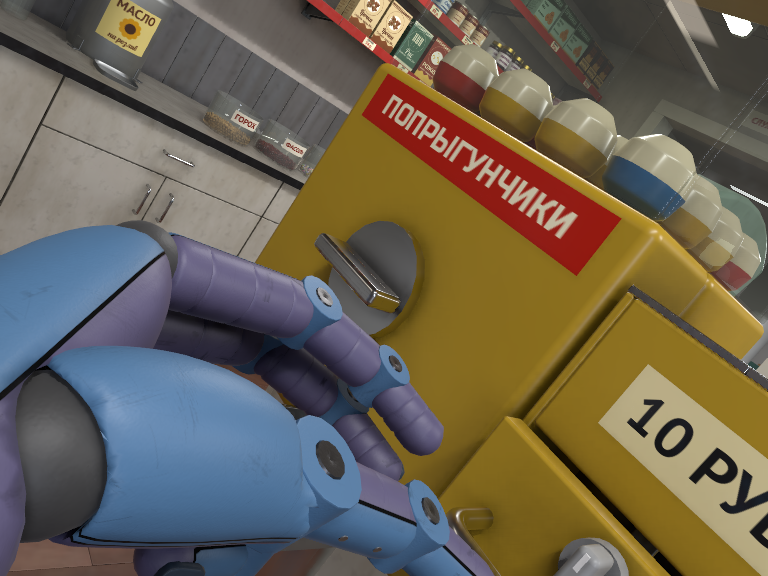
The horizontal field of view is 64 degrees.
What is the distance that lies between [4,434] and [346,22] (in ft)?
8.122

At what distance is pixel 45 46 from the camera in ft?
5.700

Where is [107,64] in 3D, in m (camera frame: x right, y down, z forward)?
(-0.883, -0.714, 1.978)

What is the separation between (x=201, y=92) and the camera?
8.036ft

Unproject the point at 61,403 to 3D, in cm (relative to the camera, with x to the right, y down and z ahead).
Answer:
(-4.1, 1.5, 8.0)

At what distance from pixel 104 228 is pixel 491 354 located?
244 mm

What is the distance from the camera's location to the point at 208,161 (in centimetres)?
209.4

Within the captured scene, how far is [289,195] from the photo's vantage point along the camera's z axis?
2343 mm

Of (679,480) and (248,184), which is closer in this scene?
(679,480)

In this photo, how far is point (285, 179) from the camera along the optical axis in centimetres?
227.7

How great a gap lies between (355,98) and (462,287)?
263.6 centimetres

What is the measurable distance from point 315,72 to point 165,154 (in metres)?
0.940

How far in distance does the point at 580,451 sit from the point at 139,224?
0.751 feet

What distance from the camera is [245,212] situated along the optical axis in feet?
7.490

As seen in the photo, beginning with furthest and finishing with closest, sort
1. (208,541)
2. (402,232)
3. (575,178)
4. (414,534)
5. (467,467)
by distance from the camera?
(402,232) > (575,178) > (467,467) > (414,534) > (208,541)

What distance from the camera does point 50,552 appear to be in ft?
4.712

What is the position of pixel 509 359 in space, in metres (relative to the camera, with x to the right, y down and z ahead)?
(0.065, 0.037, 0.323)

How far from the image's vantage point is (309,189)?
47.4 centimetres

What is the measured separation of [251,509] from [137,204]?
83.68 inches

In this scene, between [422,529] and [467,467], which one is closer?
[422,529]

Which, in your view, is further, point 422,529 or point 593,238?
point 593,238

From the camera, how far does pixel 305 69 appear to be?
8.629 ft

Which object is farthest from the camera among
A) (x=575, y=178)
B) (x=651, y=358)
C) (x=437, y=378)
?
(x=437, y=378)
